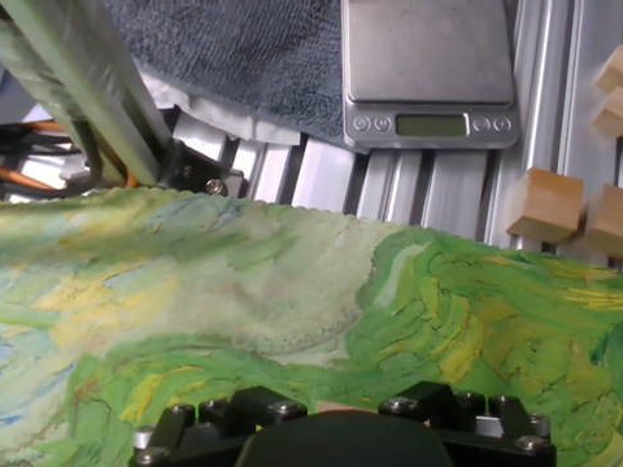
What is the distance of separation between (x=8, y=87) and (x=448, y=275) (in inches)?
11.17

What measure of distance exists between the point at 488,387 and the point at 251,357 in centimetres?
13.0

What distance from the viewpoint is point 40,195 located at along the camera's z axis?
0.344 metres

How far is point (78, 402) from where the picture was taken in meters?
0.314

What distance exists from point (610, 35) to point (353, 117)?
0.641 ft

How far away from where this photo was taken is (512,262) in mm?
338

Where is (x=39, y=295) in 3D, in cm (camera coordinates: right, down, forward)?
(-14.6, 3.3, 33.0)

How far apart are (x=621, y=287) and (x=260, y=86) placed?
247 mm

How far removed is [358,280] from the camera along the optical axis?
33.4 cm

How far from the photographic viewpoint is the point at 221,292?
1.086 feet

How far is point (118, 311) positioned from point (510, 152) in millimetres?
251

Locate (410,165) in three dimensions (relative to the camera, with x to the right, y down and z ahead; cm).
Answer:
(6.2, -4.2, 36.0)

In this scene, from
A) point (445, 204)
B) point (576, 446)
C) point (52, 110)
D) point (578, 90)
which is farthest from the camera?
point (578, 90)

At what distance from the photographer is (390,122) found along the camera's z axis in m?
0.347

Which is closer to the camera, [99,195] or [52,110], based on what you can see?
[52,110]

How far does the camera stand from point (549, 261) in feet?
1.112

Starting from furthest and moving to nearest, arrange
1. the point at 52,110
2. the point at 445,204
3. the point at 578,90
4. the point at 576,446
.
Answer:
the point at 578,90, the point at 445,204, the point at 576,446, the point at 52,110

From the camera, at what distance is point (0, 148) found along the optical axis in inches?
14.02

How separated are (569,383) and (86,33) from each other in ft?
0.949

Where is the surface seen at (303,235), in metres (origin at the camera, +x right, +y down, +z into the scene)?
(-0.005, 0.001, 0.338)

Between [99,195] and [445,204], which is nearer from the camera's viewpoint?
[99,195]

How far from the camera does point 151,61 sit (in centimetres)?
34.7

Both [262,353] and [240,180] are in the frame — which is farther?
[240,180]
